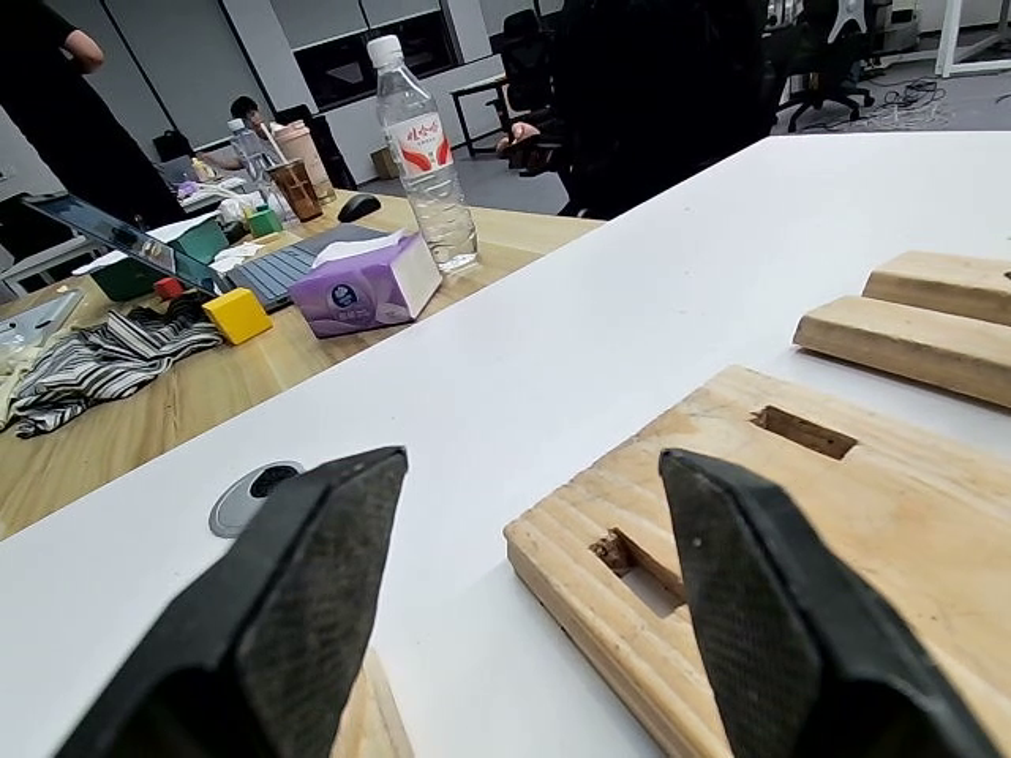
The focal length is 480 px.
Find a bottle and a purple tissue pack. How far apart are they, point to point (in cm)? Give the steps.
Bottle: at (408, 114), depth ≈ 47.4 cm
Purple tissue pack: at (376, 288), depth ≈ 44.8 cm
Offset across the image ≈ 18.0 cm
Depth offset = 47.4 - 44.8 = 2.6 cm
Straight-line distance = √(offset across the image² + depth offset²) = √(18.0² + 2.6²) = 18.2 cm
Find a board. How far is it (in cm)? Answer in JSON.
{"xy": [956, 354], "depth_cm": 20.7}
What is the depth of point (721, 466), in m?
0.083
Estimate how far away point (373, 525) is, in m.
0.084
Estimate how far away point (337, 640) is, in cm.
6.9
